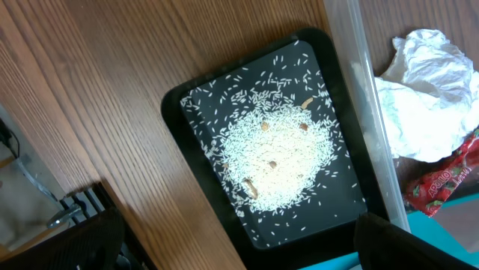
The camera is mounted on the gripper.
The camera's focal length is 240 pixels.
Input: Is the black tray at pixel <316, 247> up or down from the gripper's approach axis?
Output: down
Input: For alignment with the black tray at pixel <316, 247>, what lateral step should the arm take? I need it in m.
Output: right by 0.105
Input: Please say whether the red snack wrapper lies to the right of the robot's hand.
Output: Yes.
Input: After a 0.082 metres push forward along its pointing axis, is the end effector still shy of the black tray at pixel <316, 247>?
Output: Yes.
